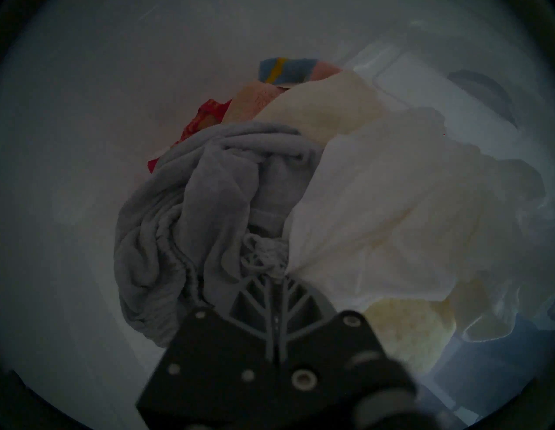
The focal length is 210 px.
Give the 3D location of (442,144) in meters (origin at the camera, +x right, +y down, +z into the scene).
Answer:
(0.120, -0.051, 0.138)

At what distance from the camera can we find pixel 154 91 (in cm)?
32.0

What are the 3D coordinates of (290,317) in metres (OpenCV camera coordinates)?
(0.005, 0.041, 0.083)

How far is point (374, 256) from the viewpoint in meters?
0.131

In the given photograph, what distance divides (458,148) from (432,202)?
50 millimetres

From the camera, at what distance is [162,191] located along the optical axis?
0.158m

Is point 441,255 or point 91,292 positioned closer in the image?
point 441,255

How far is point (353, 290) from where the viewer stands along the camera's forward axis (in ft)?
0.414

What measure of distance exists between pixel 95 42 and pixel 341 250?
39.1cm

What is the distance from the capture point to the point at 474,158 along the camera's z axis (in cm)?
12.7

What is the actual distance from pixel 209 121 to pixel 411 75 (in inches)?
11.81

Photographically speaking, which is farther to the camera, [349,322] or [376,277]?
[376,277]

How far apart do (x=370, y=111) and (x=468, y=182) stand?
0.348ft

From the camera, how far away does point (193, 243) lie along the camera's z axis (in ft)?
0.471

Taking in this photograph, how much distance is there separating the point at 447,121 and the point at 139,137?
0.474 m

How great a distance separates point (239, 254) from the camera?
0.137 meters

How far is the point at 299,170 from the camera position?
0.159 metres

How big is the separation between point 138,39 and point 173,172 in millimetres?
276

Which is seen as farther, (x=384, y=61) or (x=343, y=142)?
(x=384, y=61)

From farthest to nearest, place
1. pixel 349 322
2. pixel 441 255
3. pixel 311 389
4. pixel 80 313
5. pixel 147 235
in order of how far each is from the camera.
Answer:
1. pixel 80 313
2. pixel 147 235
3. pixel 441 255
4. pixel 349 322
5. pixel 311 389

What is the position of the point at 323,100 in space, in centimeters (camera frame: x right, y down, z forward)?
(4.4, -10.9, 19.4)

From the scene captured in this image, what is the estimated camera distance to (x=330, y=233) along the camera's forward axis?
0.135 m

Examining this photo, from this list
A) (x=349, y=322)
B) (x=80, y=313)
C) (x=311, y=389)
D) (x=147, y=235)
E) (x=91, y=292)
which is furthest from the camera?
(x=91, y=292)
